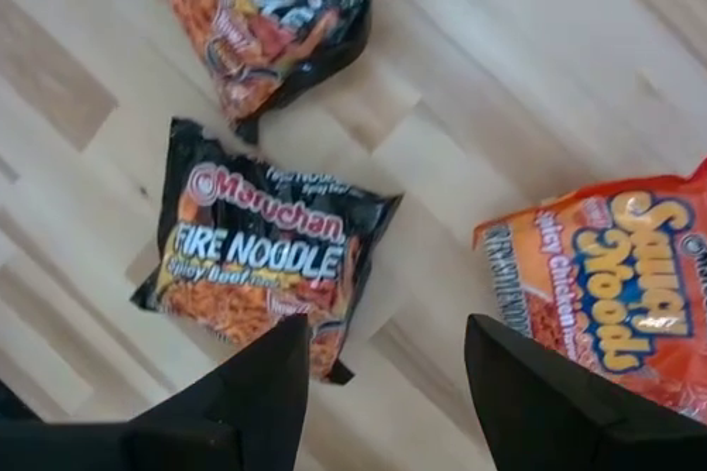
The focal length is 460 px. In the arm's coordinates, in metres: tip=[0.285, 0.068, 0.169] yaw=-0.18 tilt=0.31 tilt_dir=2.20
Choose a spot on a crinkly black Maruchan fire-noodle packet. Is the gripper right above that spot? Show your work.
Crinkly black Maruchan fire-noodle packet: at (271, 231)
Going straight down, the gripper lands at: (429, 246)
Offset right in the picture ~ -0.087 m
Offset up in the picture ~ 0.011 m
Picture right, in the arm's axes = (cos(yaw), sin(yaw)) = (cos(-0.18), sin(-0.18)) = (0.984, -0.179)
Picture up, in the arm's axes = (-sin(yaw), cos(yaw)) = (0.179, 0.984)
Move = offset right * picture right + offset up * picture up = -0.087 * (0.984, -0.179) + 0.011 * (0.179, 0.984) = (-0.084, 0.026) m
Goal = tip + move = (0.285, 0.068) + (-0.084, 0.026) = (0.201, 0.094) m
Distance to move = sqrt((-0.084)**2 + 0.026**2) = 0.088 m
Lined up (within 0.02 m)? 0.088 >= 0.02, so no
